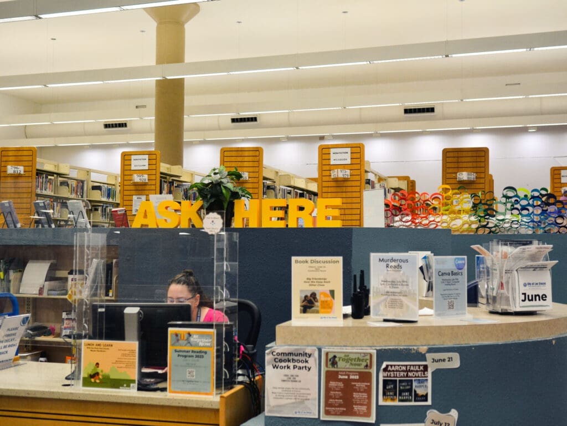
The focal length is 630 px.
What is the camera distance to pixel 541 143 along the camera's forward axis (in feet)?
43.5

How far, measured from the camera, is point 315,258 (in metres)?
2.48

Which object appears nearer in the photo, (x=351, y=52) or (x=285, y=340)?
(x=285, y=340)

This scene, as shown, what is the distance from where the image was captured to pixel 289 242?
411cm

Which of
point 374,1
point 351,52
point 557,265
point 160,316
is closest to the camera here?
point 160,316

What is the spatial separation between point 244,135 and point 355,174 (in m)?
6.46

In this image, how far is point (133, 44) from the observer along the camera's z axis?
11.6 m

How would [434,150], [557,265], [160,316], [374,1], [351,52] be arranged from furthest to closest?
[434,150] → [374,1] → [351,52] → [557,265] → [160,316]

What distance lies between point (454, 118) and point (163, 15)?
6.08 metres

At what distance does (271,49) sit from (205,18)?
186cm

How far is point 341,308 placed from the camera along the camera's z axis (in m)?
2.43

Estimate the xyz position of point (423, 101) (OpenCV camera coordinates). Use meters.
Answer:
(2.35, -1.86, 10.48)

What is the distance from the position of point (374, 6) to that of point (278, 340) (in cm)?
827

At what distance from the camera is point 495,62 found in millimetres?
12023

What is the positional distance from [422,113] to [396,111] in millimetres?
534

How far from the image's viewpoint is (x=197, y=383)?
2.56m

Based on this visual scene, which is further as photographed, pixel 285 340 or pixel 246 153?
pixel 246 153

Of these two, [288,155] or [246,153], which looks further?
[288,155]

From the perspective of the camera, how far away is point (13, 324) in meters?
3.20

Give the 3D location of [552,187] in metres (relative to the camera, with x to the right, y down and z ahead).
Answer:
(3.88, -0.37, 9.02)

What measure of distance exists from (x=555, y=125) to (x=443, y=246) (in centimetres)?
1021

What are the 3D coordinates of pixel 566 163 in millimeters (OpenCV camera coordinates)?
(5798, -1015, 12797)

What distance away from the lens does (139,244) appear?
2994mm
